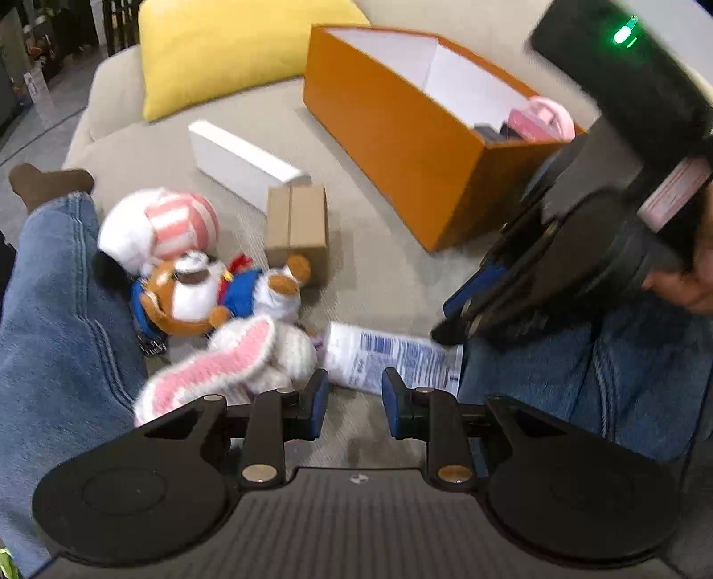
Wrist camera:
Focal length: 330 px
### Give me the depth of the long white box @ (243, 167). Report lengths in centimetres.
26.3 cm

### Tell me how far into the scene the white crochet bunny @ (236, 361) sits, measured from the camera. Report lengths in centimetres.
15.6 cm

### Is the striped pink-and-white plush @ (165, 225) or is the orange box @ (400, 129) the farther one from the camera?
the orange box

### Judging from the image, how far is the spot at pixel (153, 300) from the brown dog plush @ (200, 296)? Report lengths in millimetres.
35 mm

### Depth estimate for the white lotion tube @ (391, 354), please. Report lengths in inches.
8.7 in

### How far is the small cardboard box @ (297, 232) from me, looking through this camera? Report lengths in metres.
0.215 m

